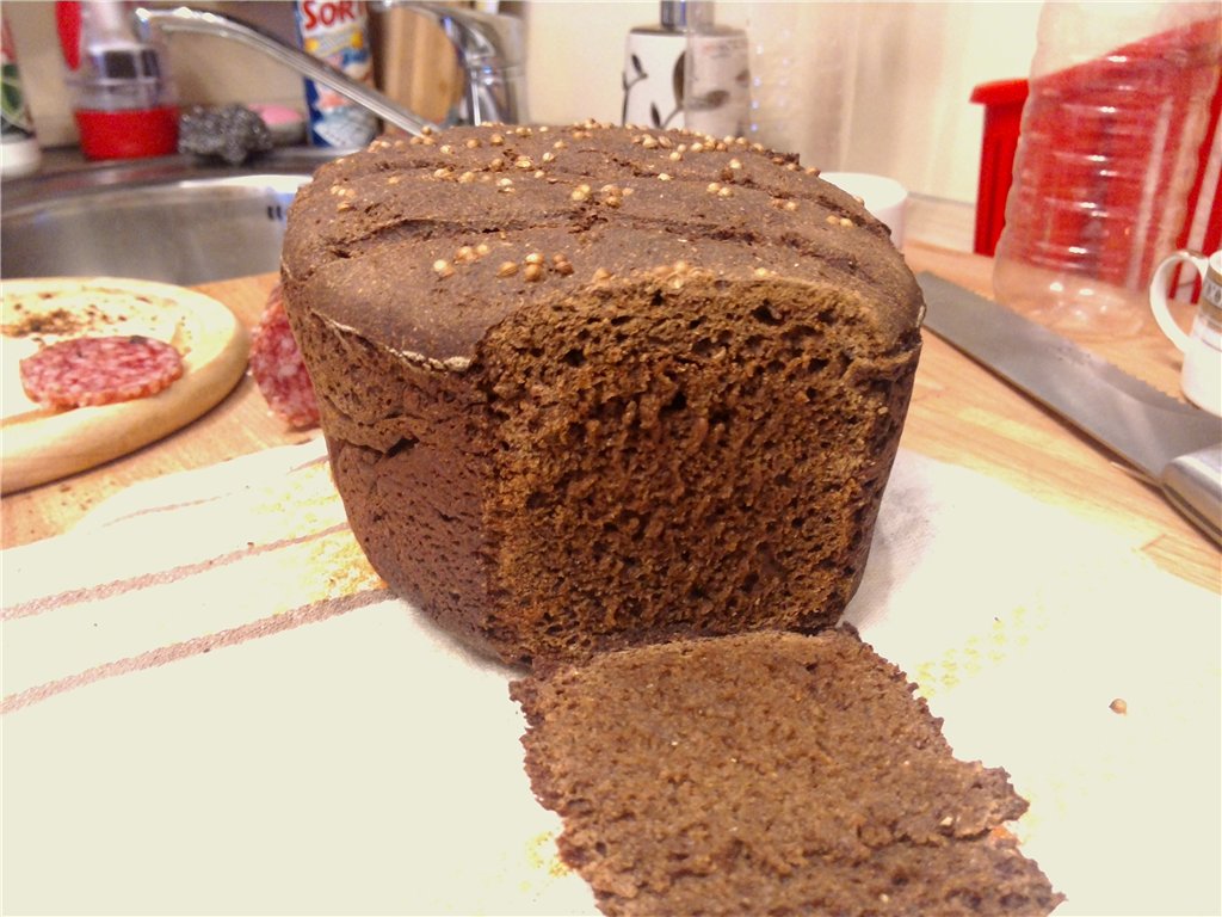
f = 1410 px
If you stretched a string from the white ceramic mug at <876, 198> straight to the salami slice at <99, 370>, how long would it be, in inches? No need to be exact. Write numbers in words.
Twelve inches
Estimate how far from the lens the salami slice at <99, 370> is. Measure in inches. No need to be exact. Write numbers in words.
Twenty-one inches
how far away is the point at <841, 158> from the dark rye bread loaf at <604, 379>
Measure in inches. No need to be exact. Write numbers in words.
Fourteen inches
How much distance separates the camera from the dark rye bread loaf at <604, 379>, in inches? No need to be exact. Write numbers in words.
Fifteen inches
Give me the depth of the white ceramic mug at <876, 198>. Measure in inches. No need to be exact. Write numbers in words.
Twenty-three inches
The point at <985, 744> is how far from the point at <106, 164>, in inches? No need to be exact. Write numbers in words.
Twenty-two inches
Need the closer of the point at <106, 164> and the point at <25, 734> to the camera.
The point at <25, 734>
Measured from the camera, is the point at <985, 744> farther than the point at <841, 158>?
Nope
